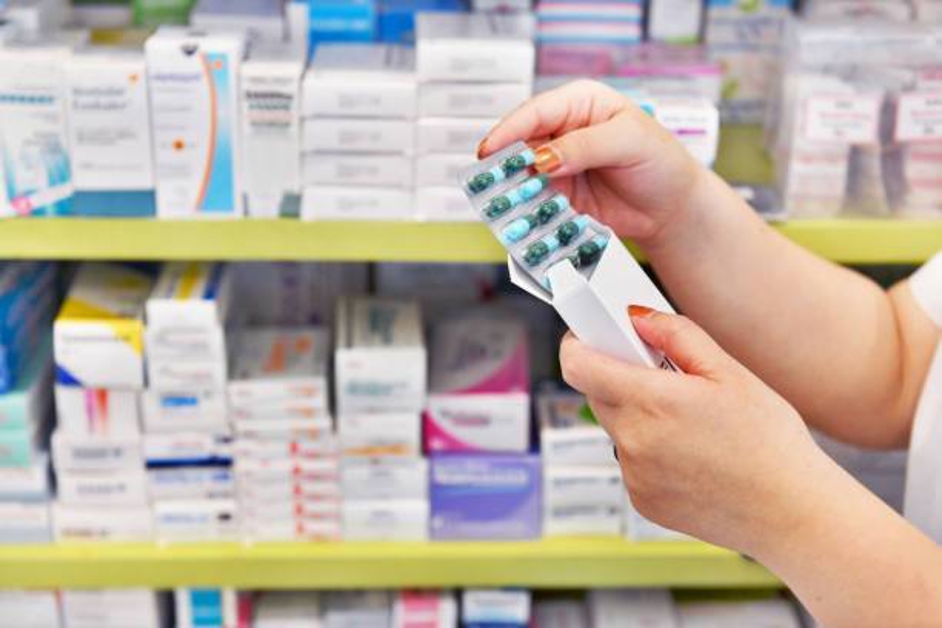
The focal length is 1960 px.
Operator: Estimate, in the real 3D scene, the distance from the stack of medicine boxes located at 102,405 to the white cardboard packaging located at 196,122. Answer in m.
Robot: 0.22
Operator: Which is the closer of the two, the purple medicine box located at 485,496 or the blister pack of capsules located at 531,214?
Robot: blister pack of capsules
Operator: How far does the camera sit from the white cardboard packaging located at 196,122? Answer in m.
Robot: 1.27
Operator: Range to the stack of medicine boxes located at 102,405? Answer in m.
Robot: 1.36
Operator: If I'm looking through this camera, how far away is the surface at 694,63? Answer in m.
Robot: 1.39
